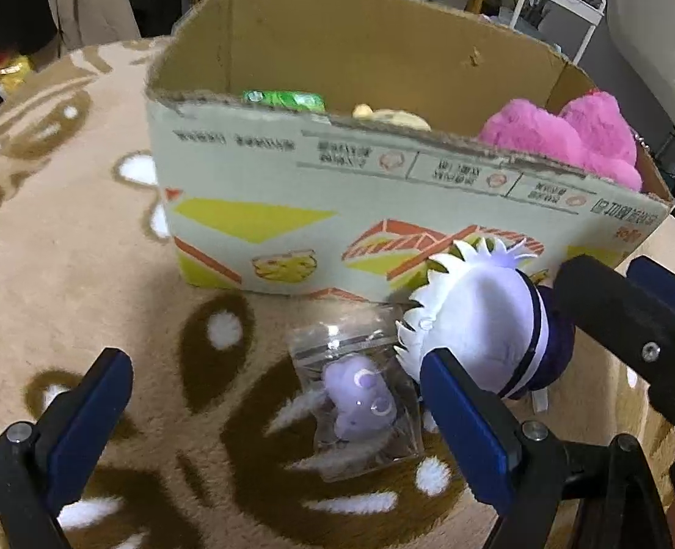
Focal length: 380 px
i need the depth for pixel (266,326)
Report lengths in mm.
Around 180 mm
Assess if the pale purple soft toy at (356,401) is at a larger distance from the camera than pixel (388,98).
No
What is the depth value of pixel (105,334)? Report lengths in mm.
Around 156 mm
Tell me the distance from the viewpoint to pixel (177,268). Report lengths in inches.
Around 7.1 in
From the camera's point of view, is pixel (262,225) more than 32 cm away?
No
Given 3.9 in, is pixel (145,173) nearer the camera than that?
No
